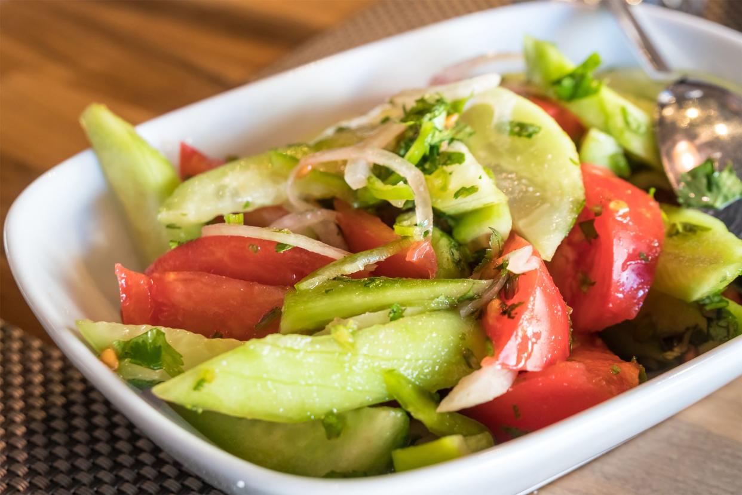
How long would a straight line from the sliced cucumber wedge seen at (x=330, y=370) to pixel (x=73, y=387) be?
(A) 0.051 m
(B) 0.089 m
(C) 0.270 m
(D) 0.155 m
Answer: (B)
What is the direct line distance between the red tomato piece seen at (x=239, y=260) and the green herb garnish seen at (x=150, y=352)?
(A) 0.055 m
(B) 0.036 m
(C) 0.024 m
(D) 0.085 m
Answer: (B)
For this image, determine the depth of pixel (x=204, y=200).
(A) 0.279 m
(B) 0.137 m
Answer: (A)
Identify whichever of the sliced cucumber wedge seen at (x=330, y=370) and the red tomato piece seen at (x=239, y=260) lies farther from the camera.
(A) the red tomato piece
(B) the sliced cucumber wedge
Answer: (A)
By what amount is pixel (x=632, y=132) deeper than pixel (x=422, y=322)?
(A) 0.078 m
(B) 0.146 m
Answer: (A)
